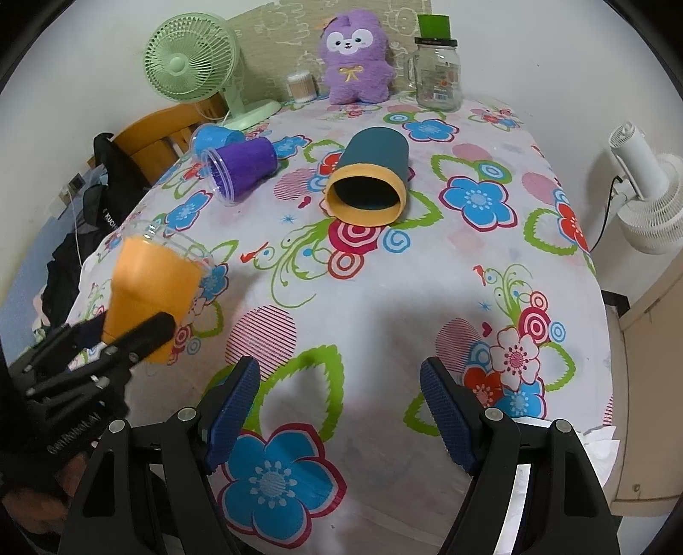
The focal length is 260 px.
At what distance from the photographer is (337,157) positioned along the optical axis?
0.308 metres

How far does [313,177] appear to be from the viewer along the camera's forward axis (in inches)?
11.35

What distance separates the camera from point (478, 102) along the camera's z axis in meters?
0.377

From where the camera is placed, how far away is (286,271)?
219 millimetres

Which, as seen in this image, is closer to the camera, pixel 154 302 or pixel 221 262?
pixel 154 302

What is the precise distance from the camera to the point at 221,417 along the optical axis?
7.3 centimetres

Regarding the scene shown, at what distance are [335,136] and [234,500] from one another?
1.433ft

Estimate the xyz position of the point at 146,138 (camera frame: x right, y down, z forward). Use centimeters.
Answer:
(-70.1, -55.8, 63.6)

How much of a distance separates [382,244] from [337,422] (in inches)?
5.57

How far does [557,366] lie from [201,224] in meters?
0.389

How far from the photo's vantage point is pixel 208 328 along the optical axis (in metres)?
0.204

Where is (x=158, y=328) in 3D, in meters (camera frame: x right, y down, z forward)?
(-0.104, 0.021, 0.124)

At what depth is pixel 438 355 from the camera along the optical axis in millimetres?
158

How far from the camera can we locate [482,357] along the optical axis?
0.488 feet

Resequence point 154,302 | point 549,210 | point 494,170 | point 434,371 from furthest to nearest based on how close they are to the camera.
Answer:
1. point 494,170
2. point 549,210
3. point 154,302
4. point 434,371

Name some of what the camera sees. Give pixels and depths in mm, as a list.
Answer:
- teal tube [371, 183]: 251 mm
- orange cup [150, 294]: 130 mm
- worktop [362, 308]: 188 mm

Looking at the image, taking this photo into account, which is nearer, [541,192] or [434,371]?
[434,371]
